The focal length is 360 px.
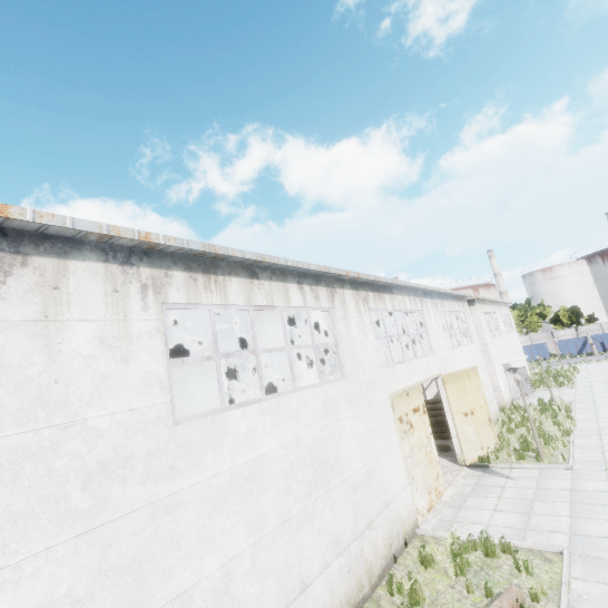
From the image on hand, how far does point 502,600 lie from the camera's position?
7510mm

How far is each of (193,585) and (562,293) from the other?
3803 inches

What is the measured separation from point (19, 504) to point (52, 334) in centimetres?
202

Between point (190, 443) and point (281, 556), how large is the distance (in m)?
2.99

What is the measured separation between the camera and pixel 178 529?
559 cm

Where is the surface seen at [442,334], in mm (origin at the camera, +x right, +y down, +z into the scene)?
(7058, 1528, 18536)

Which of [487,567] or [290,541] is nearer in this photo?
[290,541]

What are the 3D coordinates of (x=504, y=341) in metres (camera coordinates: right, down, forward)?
(17.66, 3.22, 32.16)

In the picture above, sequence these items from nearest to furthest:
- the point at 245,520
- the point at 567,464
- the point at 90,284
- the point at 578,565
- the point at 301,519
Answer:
the point at 90,284
the point at 245,520
the point at 301,519
the point at 578,565
the point at 567,464

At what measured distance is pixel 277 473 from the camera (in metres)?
7.45

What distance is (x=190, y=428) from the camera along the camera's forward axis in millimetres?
6140

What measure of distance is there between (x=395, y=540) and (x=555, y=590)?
3.60m

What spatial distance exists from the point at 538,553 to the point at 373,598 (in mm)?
4266

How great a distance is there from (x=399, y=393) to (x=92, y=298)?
10.4 meters

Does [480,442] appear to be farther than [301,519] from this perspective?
Yes

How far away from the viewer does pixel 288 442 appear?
792 centimetres

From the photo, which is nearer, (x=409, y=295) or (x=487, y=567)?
(x=487, y=567)

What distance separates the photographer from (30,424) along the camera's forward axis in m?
4.41

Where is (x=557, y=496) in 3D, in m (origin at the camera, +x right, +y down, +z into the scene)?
(8.16, 6.17, 12.13)

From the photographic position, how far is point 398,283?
47.1 ft

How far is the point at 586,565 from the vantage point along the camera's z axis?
28.4 ft

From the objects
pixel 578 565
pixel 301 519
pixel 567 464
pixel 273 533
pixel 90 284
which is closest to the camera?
pixel 90 284

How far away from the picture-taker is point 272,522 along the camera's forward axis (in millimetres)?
7045
